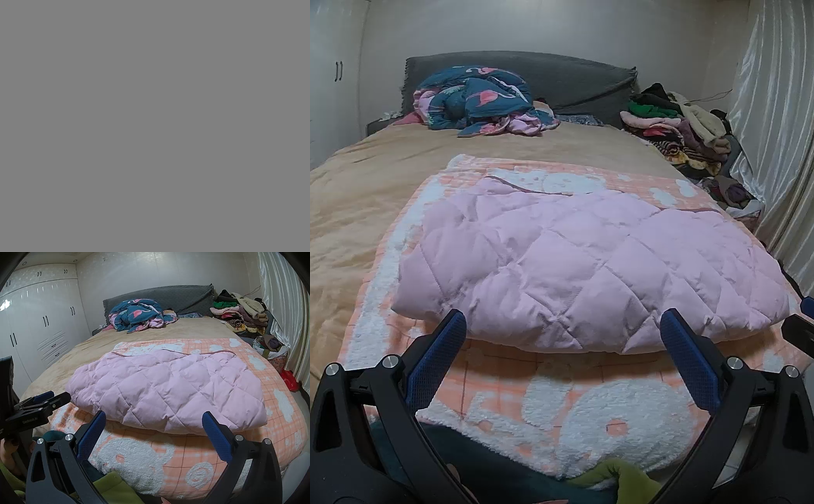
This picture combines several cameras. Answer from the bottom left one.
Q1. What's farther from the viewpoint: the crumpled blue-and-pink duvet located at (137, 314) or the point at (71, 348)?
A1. the point at (71, 348)

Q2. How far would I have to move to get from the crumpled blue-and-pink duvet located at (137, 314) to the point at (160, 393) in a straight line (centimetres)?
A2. roughly 129.5 centimetres

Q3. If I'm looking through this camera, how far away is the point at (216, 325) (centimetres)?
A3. roughly 114.5 centimetres

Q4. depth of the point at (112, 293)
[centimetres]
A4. roughly 197.3 centimetres

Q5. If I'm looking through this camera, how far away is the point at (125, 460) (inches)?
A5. roughly 9.3 inches

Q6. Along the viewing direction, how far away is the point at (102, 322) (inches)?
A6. roughly 94.4 inches

